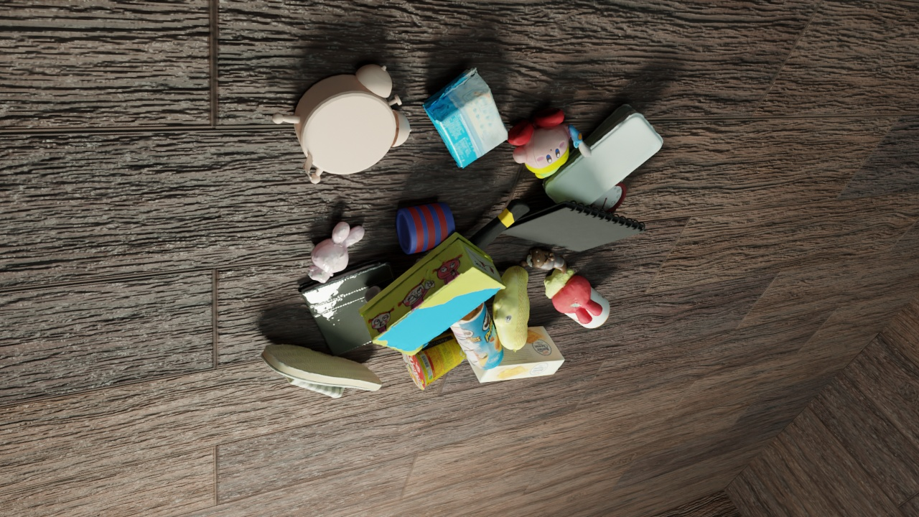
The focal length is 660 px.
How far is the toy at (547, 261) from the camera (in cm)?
131.5
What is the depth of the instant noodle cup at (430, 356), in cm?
135.4
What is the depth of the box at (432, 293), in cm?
110.6
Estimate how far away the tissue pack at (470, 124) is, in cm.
96.3
